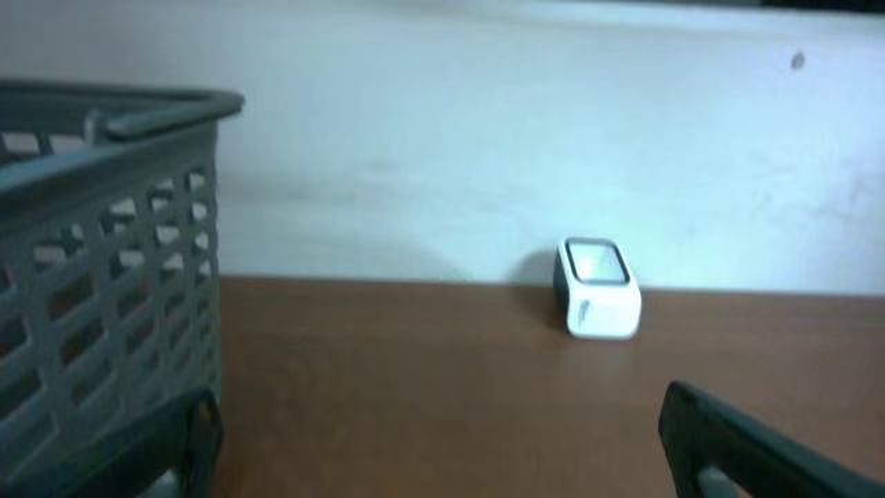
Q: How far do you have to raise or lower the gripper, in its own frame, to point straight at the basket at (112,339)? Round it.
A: You'd move 6 cm down.
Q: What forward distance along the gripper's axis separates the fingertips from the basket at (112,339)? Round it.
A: Around 10 cm to go.
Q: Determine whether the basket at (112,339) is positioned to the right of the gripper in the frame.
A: no
